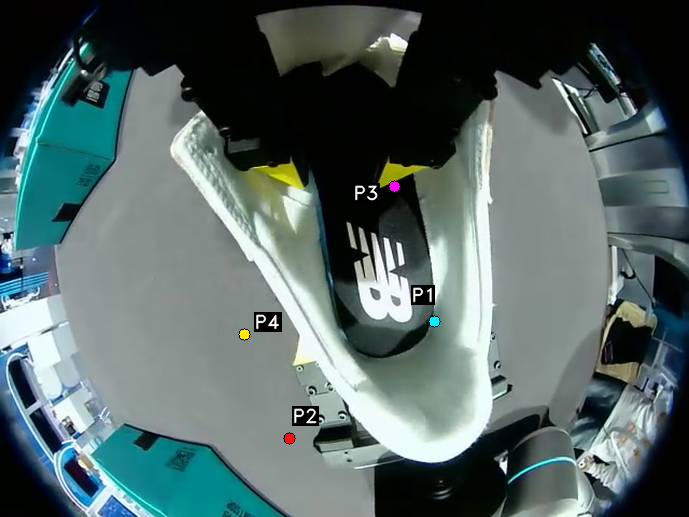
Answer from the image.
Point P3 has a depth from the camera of 11.6cm.
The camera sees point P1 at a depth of 11.8cm.
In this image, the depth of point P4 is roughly 17.5cm.
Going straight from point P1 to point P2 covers 19.9cm.
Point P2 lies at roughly 19.0cm from the camera.
